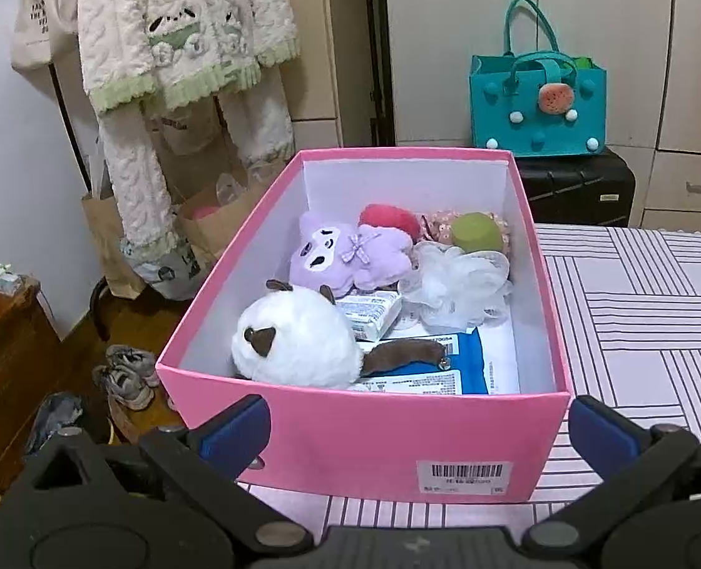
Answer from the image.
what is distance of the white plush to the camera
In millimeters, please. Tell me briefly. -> 288 millimeters or so.
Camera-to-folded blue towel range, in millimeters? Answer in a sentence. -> This image doesn't seem to have a folded blue towel in it.
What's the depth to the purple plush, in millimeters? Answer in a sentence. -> I'd say 370 millimeters.
